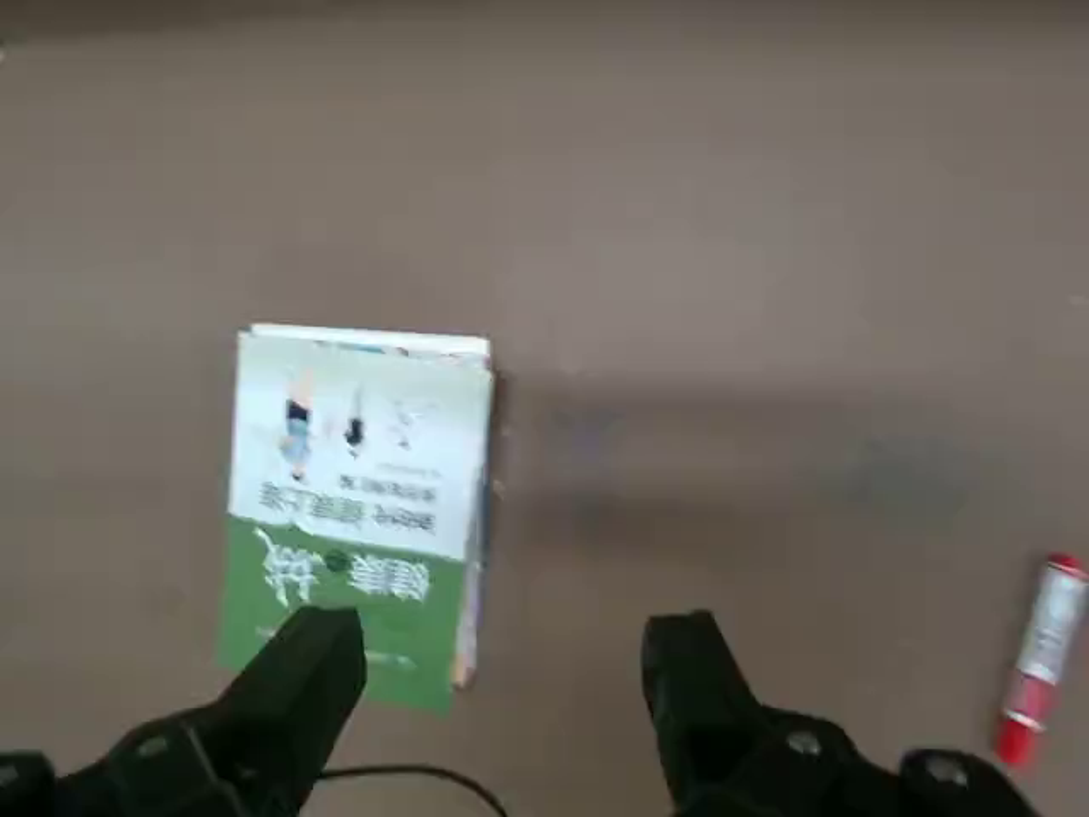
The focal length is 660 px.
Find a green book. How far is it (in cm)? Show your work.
Position in the image: (361, 426)
Edge pixels: (229, 508), (484, 525)
Span in the image = sqrt((484 - 229)**2 + (525 - 508)**2) = 256 px
Actual span ~ 17.6 cm
Depth = focal length * actual span / span in the image = 660 * 17.6 / 256 = 45.4 cm
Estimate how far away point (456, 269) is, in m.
0.455
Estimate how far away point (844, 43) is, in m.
0.403
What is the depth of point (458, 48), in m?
0.438
